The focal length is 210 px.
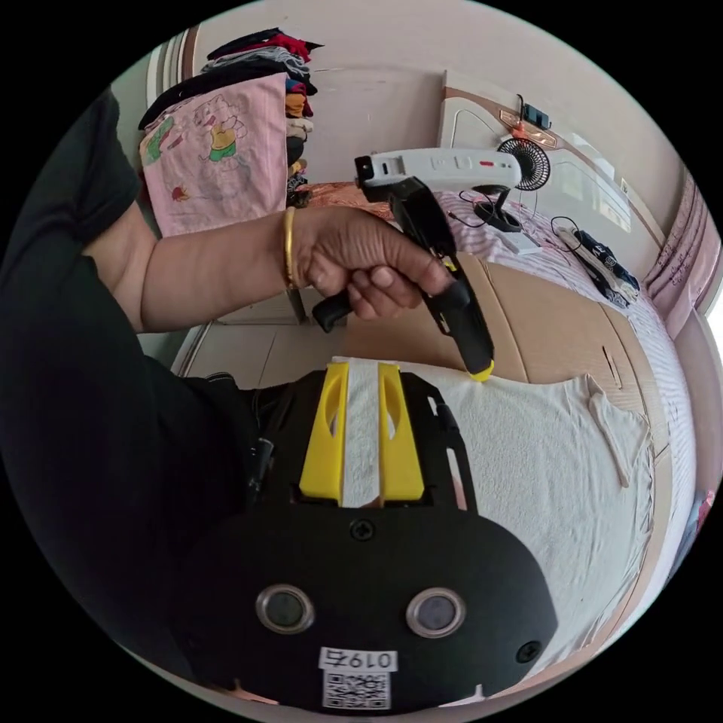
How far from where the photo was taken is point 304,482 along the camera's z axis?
0.200 feet

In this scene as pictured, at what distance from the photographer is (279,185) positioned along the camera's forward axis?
1.878ft

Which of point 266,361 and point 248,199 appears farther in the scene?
point 266,361

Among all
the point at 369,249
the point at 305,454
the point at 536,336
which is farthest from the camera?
the point at 536,336

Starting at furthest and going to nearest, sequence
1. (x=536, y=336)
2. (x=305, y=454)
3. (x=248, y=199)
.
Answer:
(x=248, y=199)
(x=536, y=336)
(x=305, y=454)

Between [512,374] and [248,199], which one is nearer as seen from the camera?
[512,374]

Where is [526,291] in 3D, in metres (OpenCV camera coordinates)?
(0.381, -0.174, 0.385)

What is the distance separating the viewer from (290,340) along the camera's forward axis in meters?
1.15

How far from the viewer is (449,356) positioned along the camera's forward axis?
27.9cm

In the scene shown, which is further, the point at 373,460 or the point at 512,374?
the point at 512,374

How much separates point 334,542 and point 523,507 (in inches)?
10.73

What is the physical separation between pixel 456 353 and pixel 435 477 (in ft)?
0.83

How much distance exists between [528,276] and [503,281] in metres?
0.12

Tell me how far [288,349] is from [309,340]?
0.13 meters

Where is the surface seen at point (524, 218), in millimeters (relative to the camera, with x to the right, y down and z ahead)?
(753, -683, 661)

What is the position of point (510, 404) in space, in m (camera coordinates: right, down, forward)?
(0.199, 0.050, 0.240)

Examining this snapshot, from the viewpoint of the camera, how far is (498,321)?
12.65 inches

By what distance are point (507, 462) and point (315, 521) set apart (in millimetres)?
257

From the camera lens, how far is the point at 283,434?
7.6 centimetres

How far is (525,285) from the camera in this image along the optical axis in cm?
39.7

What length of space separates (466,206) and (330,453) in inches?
37.68

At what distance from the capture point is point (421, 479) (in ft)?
0.20

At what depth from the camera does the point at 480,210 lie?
1.902ft
